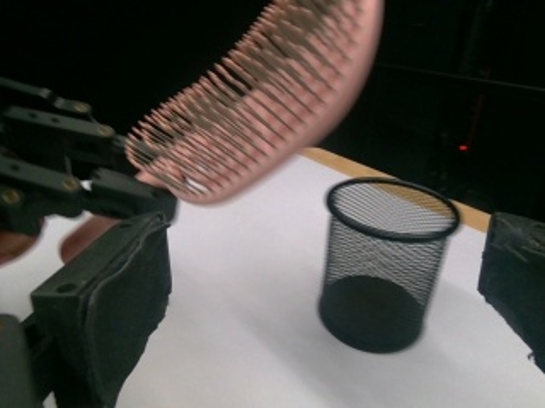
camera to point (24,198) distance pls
Approx. 16.3 cm.
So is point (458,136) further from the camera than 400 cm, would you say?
No.
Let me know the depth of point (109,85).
Approx. 111.0 cm.
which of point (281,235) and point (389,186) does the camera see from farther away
Point (281,235).
